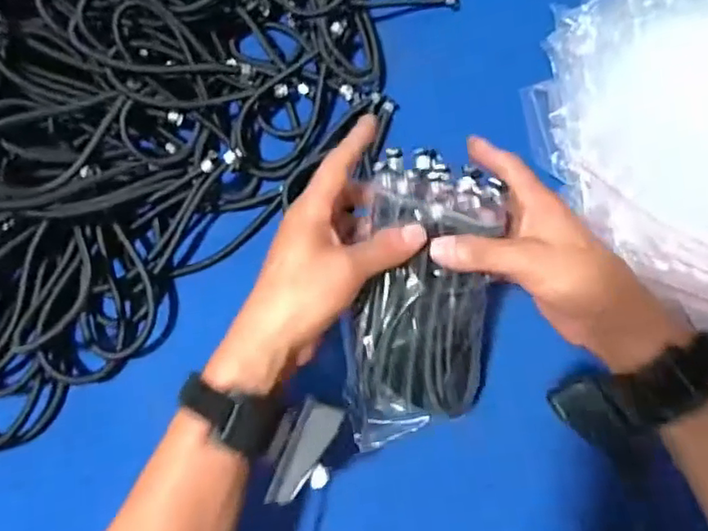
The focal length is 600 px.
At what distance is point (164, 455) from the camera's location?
1.126 feet

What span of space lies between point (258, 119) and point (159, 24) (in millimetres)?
134

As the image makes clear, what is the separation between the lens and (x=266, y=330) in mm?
353

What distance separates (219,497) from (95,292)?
263mm

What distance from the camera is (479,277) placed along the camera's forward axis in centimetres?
41.7

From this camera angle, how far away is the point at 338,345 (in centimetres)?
43.4

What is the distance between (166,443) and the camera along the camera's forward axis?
34.6 centimetres

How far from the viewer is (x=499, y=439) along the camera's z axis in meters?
0.50

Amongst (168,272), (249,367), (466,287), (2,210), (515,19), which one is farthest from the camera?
(515,19)

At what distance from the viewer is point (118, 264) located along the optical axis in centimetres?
55.1

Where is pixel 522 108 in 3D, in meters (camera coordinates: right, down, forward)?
(0.176, -0.165, 0.632)

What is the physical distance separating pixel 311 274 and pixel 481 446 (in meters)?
0.24

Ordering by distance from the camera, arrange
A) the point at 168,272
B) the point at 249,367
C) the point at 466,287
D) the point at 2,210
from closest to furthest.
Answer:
the point at 249,367 → the point at 466,287 → the point at 2,210 → the point at 168,272

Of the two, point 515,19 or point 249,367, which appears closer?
point 249,367

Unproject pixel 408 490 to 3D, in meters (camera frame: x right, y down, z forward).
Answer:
(0.045, 0.187, 0.501)

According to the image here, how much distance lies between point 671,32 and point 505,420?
38.3cm

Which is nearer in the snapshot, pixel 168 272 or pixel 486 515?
pixel 486 515

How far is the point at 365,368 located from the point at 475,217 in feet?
0.42

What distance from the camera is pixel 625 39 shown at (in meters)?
0.57

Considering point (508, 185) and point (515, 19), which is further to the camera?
point (515, 19)

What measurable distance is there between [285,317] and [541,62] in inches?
17.96

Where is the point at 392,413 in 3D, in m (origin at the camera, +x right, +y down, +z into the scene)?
(0.028, 0.106, 0.431)

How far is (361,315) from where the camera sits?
40.7 centimetres
